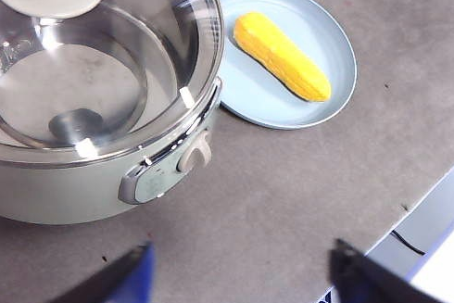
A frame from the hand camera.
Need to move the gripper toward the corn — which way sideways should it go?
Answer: right
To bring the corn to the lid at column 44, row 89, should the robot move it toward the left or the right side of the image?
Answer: left
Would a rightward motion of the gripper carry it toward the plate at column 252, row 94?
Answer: yes
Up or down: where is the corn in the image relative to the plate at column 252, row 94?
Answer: up
